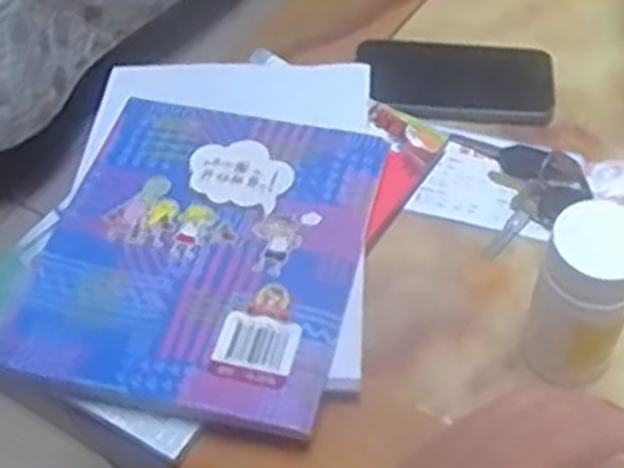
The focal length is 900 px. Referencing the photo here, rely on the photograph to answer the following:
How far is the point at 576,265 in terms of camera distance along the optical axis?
0.435m

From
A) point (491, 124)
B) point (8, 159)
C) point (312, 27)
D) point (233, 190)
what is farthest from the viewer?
point (8, 159)

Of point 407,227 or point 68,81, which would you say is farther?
point 68,81

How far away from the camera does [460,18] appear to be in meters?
0.706

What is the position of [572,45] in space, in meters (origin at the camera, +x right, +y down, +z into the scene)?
(0.203, -0.148, 0.686)

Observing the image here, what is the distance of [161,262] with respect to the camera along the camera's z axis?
523 millimetres

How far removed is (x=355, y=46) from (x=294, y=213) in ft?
0.627

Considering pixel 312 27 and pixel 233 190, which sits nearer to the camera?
pixel 233 190

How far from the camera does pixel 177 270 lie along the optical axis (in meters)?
0.521

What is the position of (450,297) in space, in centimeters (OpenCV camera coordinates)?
(8.4, 3.8, 54.0)

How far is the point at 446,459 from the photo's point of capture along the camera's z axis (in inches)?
16.48

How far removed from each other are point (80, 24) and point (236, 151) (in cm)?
62.6

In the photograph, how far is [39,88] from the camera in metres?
1.086

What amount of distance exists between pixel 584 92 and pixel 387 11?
16.9cm

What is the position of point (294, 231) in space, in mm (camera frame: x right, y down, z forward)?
(-10, -2, 536)

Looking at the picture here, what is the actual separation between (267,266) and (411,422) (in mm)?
120

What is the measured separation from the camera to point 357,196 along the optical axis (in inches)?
21.71

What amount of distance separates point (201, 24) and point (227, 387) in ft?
2.907

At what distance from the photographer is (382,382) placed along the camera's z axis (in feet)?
1.663

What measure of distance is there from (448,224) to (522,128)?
0.107 metres

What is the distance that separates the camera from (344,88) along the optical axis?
2.055 feet

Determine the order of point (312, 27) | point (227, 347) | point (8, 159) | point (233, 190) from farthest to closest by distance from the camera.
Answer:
point (8, 159)
point (312, 27)
point (233, 190)
point (227, 347)

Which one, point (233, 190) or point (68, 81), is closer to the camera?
point (233, 190)
